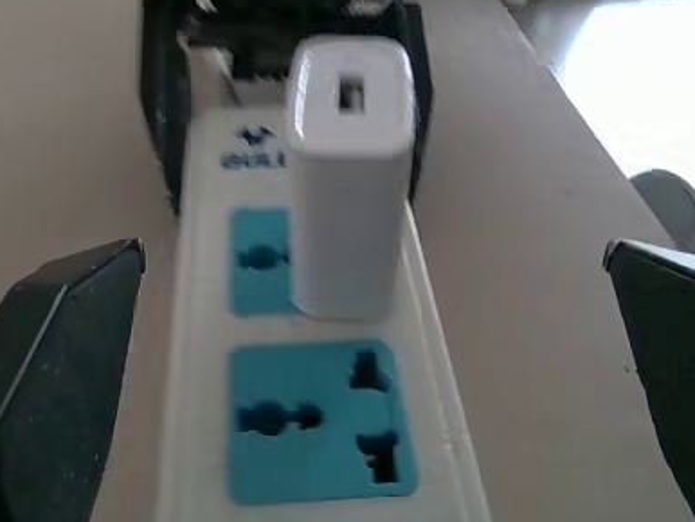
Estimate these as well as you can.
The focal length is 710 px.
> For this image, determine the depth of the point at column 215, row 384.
It's about 14 centimetres away.
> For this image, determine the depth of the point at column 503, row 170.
It's about 25 centimetres away.
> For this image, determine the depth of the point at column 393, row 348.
It's about 15 centimetres away.
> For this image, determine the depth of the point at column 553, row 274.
It's about 22 centimetres away.
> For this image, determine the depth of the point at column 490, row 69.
It's about 29 centimetres away.
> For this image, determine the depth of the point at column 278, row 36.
It's about 24 centimetres away.
